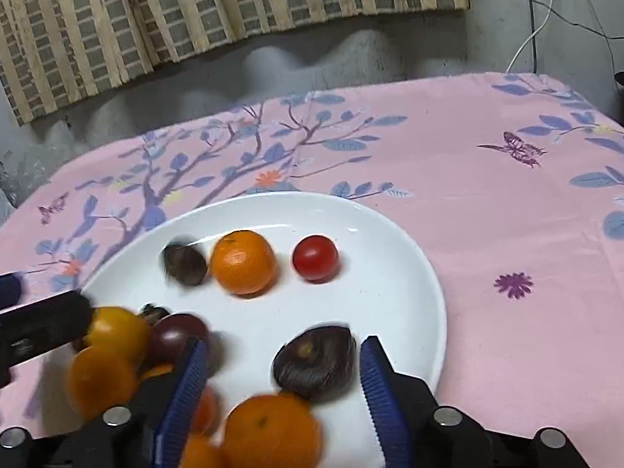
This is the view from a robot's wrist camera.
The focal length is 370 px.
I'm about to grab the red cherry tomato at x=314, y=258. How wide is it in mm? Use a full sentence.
The width across the red cherry tomato at x=314, y=258 works out to 31 mm.

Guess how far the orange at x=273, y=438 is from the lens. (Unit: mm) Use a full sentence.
The camera depth at the orange at x=273, y=438 is 139 mm.

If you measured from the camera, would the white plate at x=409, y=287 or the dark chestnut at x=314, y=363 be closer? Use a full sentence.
Measured from the camera, the closer of the white plate at x=409, y=287 and the dark chestnut at x=314, y=363 is the dark chestnut.

